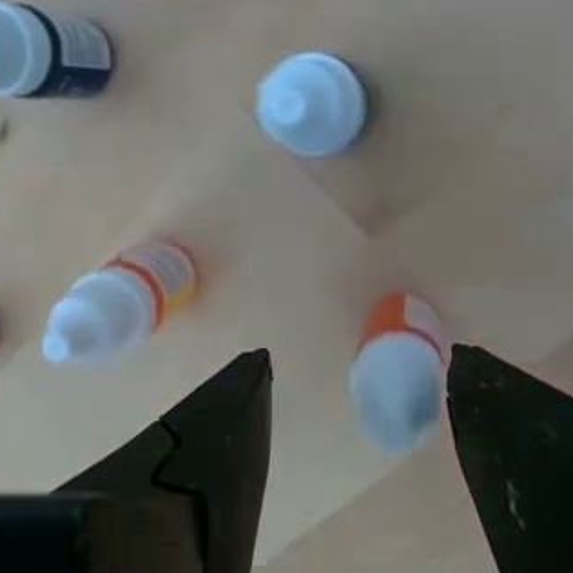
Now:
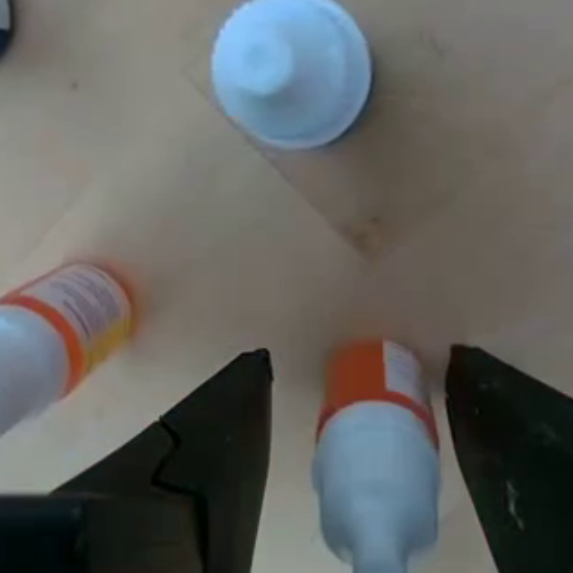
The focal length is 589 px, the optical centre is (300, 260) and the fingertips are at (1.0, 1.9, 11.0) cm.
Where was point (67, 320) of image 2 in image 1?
[156, 279]
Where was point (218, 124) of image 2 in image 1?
[261, 139]
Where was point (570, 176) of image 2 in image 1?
[526, 173]
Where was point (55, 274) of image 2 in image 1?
[144, 247]
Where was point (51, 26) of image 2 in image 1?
[141, 65]
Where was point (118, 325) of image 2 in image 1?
[188, 286]
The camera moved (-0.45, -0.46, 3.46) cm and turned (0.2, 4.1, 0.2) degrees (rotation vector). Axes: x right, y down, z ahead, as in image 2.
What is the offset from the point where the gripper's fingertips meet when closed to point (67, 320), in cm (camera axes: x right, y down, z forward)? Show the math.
In image 1: (156, 279)
Lens distortion: small
Without the rotation = (156, 279) rotated by (-0.2, -4.1, -0.2) degrees = (111, 282)
Disparity in x = 111 − 67 = 44 px
Pixels from centre = 111 − 300 = -189 px
Depth = (focal length × move right − pixels from centre × move ahead) ÷ disparity = (589 × (-0.45) − (-189) × 3.46) ÷ 44 = (-265.05 − (-653.94)) ÷ 44 = 388.89 ÷ 44 = 8.8 cm
Right of the camera = (x − centre x) × depth ÷ focal length = (67 − 300) × 8.8 ÷ 589 = -3.5 cm
Down from the camera = (y − centre y) × depth ÷ focal length = (320 − 260) × 8.8 ÷ 589 = 0.9 cm
Offset = (right, down, depth) − fingertips = (-3.5, 0.9, 8.8) − (1.0, 1.9, 11.0) = (-4.5, -1.0, -2.2) cm
Is that point where the fingertips would close? maybe
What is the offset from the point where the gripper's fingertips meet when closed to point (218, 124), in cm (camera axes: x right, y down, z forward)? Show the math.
In image 1: (261, 139)
Lens distortion: small, but there's too little parallax to triangulate reliably
Depth by eye ≈ 10.2 cm
Right of the camera = (x − centre x) × depth ÷ focal length = (218 − 300) × 10.2 ÷ 589 = -1.4 cm
Down from the camera = (y − centre y) × depth ÷ focal length = (124 − 260) × 10.2 ÷ 589 = -2.4 cm
Offset = (right, down, depth) − fingertips = (-1.4, -2.4, 10.2) − (1.0, 1.9, 11.0) = (-2.4, -4.3, -0.8) cm
Is that point where the fingertips would close? no
